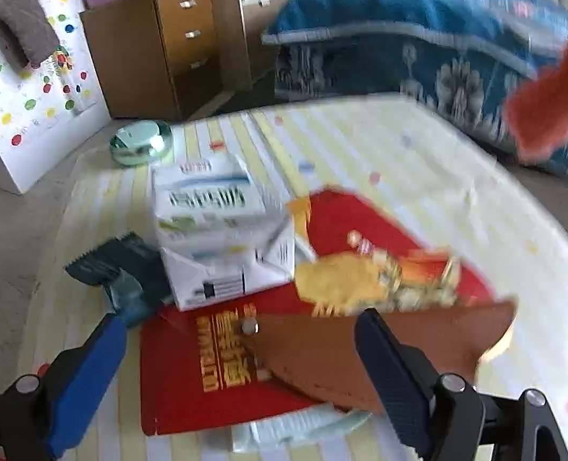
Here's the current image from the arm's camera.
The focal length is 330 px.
Prompt: Determine whether the dark teal wrapper at (123, 273) is located at a distance greater than 0.1 m from the camera.
Response: Yes

Prompt: Could you work out the distance between point (400, 454) and the dark teal wrapper at (123, 273)? A rough figure will do.
Response: Approximately 0.17 m

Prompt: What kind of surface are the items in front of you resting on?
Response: They are on a pale surface with stripes.

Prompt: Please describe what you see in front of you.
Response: I see a small white box, a red packet, a dark crumpled wrapper, a round green container and other items on a striped surface, with dark gripper parts at the bottom of the view.

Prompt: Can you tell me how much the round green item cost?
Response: I can't tell its price from the photo.

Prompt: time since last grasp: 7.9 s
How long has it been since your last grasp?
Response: It has been 7.9 seconds since my last grasp.

Prompt: How far does the camera sit from the point at (219, 229)? A rough figure will do.
Response: Approximately 0.15 m

